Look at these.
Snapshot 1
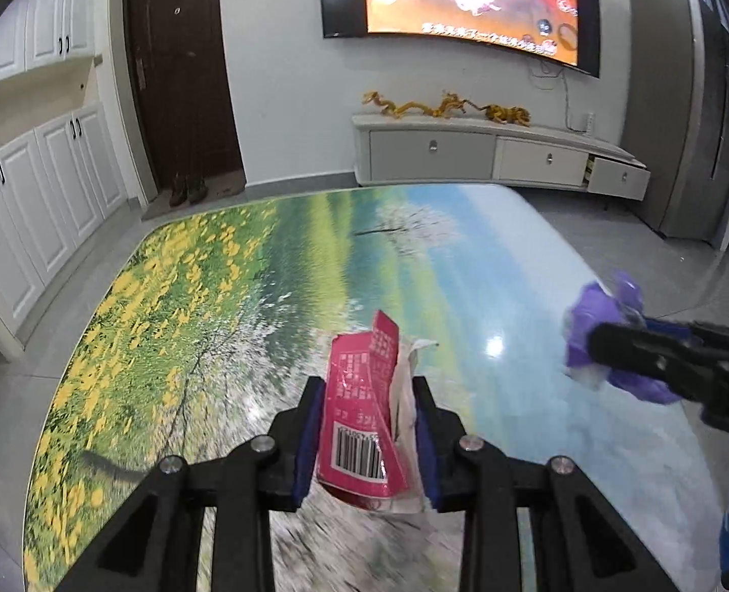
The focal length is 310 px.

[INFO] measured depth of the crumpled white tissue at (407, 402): 10.3 cm
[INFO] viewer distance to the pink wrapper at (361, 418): 9.7 cm
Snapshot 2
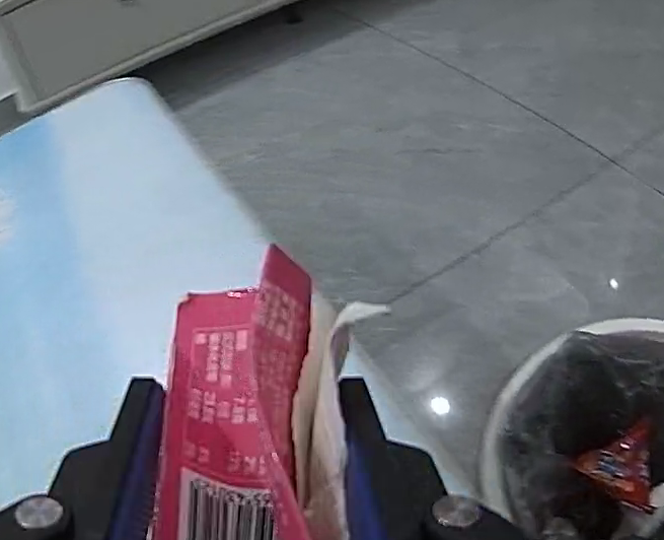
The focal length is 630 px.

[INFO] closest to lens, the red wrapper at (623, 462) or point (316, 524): point (316, 524)
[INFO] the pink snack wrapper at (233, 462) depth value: 9.8 cm
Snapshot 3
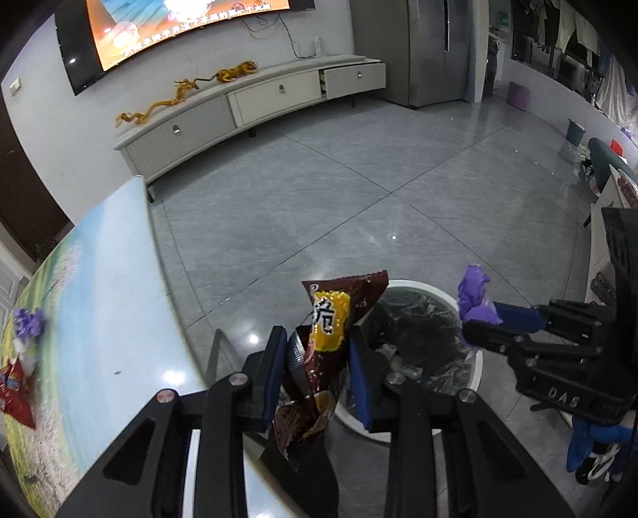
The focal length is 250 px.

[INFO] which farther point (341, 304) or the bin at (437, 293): the bin at (437, 293)
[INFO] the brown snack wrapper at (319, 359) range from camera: 9.7 cm
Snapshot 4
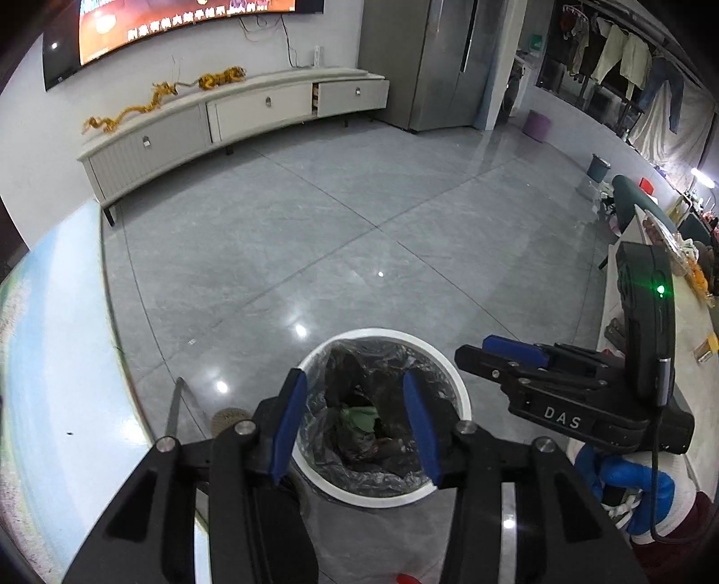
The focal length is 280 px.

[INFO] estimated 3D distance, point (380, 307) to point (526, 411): 62.6 cm
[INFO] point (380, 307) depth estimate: 73.7 cm
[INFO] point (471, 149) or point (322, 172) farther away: point (471, 149)
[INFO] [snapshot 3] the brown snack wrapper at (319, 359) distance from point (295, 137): 140.0 cm
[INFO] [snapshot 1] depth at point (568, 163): 125.4 cm
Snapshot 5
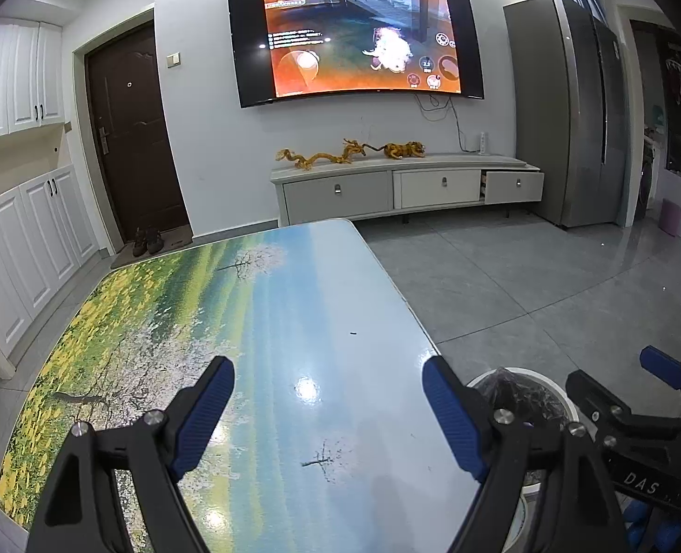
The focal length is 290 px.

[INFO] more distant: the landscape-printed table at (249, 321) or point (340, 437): the landscape-printed table at (249, 321)
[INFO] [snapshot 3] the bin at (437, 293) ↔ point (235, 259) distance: 63.4 cm
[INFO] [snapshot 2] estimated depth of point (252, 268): 30.9 cm
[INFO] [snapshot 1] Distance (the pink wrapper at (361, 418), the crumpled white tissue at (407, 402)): 1.7 cm
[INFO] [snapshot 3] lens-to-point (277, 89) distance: 110.9 cm
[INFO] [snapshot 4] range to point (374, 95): 138.9 cm
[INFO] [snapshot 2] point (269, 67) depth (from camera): 144.7 cm
